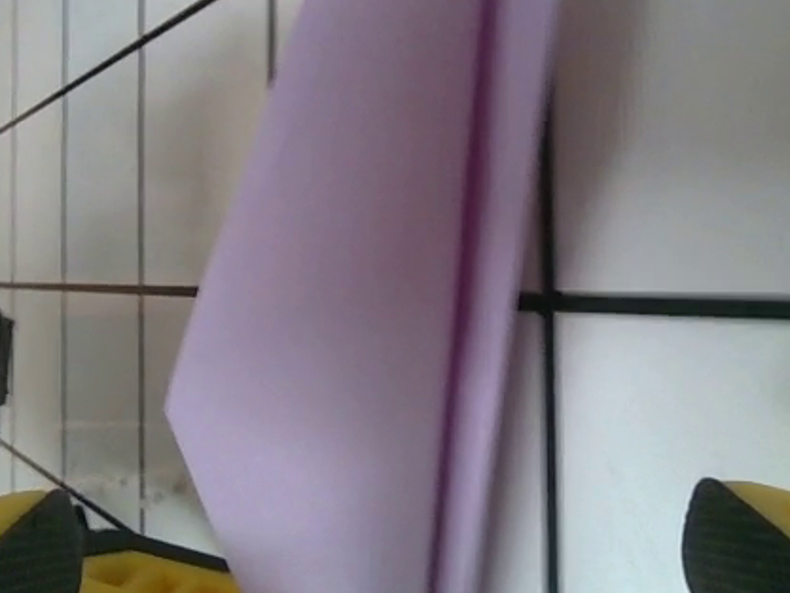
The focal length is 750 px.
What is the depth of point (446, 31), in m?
0.138
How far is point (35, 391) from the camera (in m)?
0.415
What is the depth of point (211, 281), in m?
0.134
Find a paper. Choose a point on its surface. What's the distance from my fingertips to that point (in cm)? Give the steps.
Where the fingertips would meet: at (381, 526), depth ~ 9.3 cm
Paper: at (334, 323), depth ~ 13.5 cm
Ahead = object depth - fingertip depth = 13.5 - 9.3 = 4.2 cm
Right of the fingertips ~ -0.8 cm
Down from the fingertips ~ -2.1 cm
Total distance = sqrt(ahead**2 + right**2 + down**2) = sqrt(4.2**2 + (-0.8)**2 + (-2.1)**2) = 4.8 cm
